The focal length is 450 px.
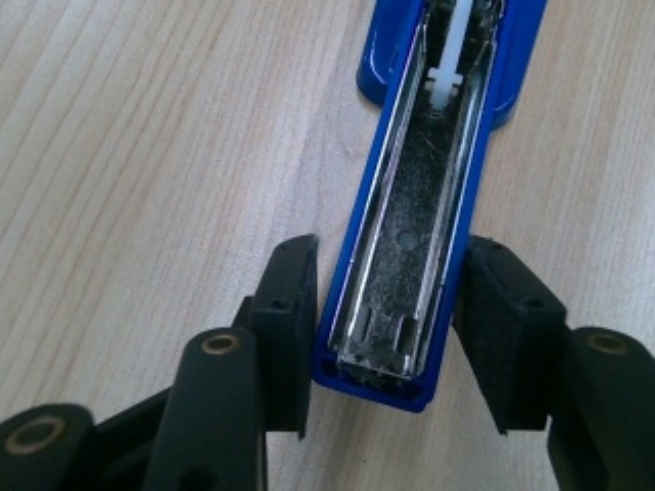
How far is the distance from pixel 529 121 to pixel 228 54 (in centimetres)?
10.0

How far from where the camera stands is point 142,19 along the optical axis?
152mm

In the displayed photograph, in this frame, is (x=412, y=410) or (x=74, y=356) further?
(x=74, y=356)

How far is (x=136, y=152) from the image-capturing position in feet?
0.47

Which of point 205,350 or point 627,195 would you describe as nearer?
point 205,350

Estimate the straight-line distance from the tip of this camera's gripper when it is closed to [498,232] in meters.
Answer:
0.04

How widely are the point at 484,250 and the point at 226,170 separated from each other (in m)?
0.09

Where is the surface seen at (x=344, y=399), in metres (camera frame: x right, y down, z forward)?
(0.005, 0.043, 0.123)

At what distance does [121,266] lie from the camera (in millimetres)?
134

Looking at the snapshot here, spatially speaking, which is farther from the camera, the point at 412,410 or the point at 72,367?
the point at 72,367

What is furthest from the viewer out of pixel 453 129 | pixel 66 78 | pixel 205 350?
pixel 66 78

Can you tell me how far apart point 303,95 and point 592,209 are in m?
0.10

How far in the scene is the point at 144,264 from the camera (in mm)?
134

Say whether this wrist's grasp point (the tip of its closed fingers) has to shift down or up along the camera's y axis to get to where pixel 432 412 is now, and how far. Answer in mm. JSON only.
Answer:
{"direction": "down", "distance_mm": 39}

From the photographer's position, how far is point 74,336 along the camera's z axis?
0.13m

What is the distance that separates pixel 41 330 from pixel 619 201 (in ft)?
0.58

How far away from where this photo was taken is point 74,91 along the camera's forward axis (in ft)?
0.48

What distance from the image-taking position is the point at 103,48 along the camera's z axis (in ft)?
0.49

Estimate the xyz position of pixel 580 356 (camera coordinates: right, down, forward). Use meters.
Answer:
(0.037, 0.017, 0.064)

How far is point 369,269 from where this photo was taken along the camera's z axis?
85 millimetres

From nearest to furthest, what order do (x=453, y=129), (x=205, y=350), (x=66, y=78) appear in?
(x=205, y=350)
(x=453, y=129)
(x=66, y=78)

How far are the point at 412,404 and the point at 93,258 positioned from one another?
104mm

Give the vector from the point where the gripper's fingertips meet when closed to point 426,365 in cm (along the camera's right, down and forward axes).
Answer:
(0.5, 1.5, -3.1)

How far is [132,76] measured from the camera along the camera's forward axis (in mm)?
148

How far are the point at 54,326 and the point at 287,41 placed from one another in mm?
114

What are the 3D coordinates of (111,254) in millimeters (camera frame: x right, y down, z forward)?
(-65, 3, 135)

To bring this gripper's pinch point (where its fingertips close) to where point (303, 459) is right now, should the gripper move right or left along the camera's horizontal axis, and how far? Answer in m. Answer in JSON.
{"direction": "left", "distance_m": 0.020}
